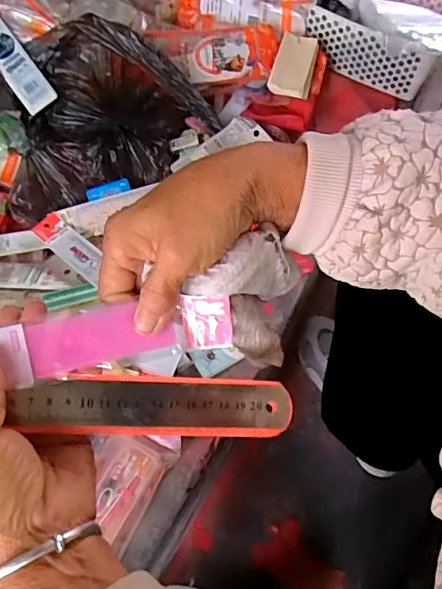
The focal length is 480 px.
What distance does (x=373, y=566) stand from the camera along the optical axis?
0.618 metres

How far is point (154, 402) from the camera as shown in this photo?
0.283 metres

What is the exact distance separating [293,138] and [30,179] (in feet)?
1.253

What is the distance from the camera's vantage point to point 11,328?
275 millimetres

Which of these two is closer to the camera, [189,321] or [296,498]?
[189,321]

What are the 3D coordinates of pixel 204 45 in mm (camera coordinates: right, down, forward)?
(-25, -374, 744)

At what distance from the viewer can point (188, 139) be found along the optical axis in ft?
2.331

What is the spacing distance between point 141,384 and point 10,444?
0.078 metres

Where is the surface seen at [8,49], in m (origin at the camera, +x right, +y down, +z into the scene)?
(-0.302, -0.346, 0.697)

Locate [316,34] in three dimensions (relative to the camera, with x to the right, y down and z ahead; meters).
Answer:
(0.147, -0.400, 0.761)

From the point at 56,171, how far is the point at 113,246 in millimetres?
427

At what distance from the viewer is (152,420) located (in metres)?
0.280

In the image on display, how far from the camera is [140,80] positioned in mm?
688

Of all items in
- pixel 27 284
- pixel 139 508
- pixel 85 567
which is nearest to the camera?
pixel 85 567

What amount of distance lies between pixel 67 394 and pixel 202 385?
3.10 inches

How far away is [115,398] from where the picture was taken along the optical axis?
0.280 meters

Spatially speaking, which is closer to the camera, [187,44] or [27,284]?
[27,284]

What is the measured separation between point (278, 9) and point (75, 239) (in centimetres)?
47.6

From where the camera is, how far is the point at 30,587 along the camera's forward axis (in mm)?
216

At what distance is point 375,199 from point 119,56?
1.775 feet

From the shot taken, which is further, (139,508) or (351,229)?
(139,508)

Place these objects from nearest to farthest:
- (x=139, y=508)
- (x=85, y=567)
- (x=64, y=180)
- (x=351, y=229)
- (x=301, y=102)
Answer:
1. (x=85, y=567)
2. (x=351, y=229)
3. (x=139, y=508)
4. (x=64, y=180)
5. (x=301, y=102)

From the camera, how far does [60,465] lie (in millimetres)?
258
